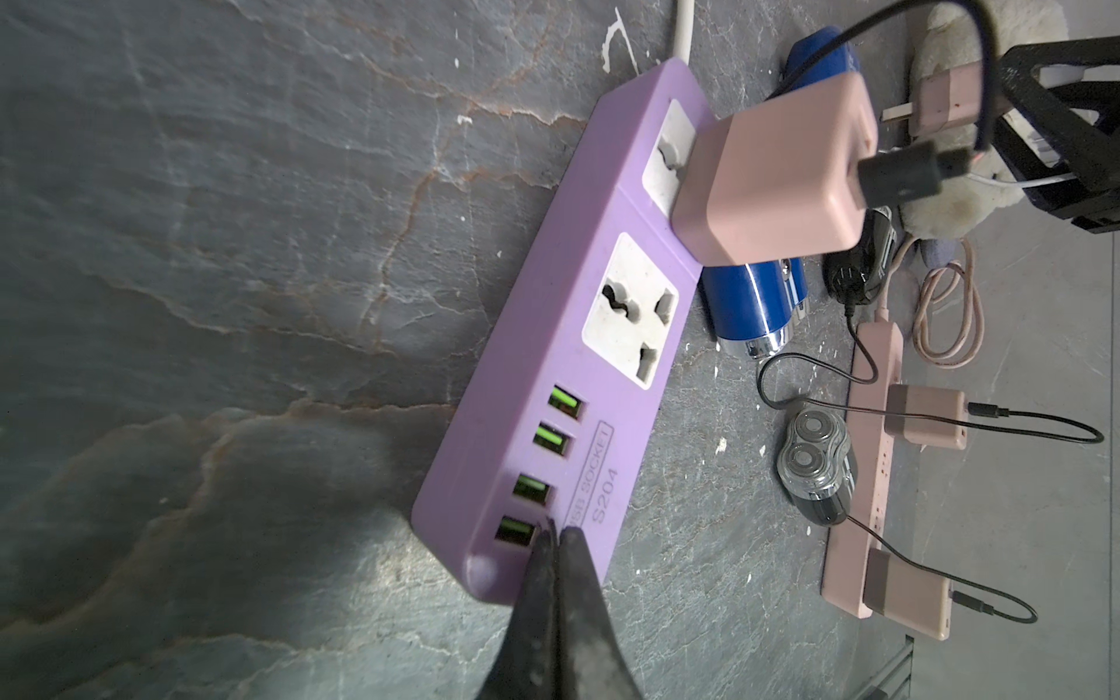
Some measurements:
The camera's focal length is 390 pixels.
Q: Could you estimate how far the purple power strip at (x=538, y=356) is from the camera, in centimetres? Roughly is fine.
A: approximately 10 centimetres
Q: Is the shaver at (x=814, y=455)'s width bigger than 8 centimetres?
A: nope
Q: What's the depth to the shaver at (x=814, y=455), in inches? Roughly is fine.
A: approximately 9 inches
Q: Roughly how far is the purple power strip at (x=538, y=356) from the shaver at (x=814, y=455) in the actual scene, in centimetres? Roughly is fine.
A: approximately 22 centimetres
